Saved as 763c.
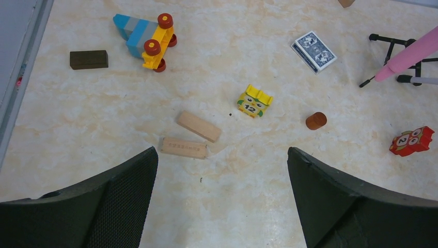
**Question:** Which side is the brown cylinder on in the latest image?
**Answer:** right

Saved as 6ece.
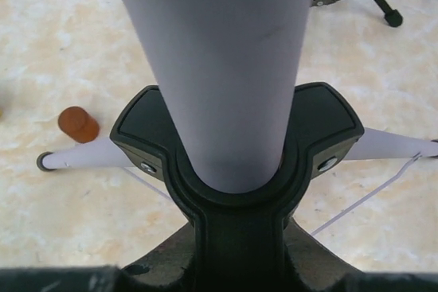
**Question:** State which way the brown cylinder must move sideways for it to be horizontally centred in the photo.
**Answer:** right

